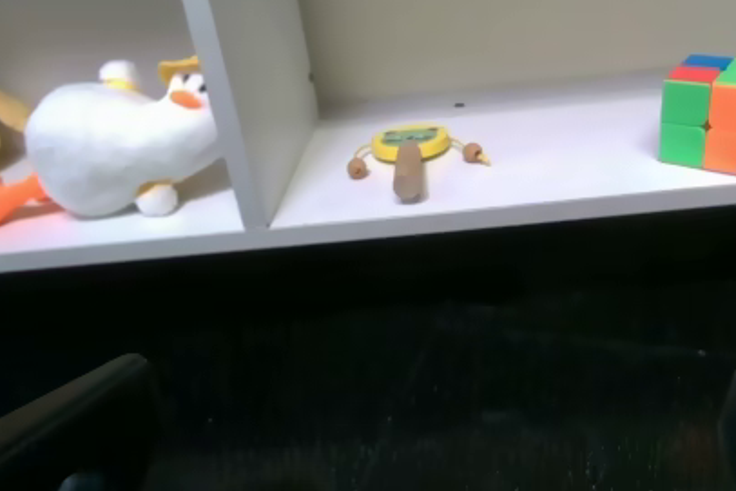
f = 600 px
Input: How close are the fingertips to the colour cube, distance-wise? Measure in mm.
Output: 262
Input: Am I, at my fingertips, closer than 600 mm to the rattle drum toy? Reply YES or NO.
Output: YES.
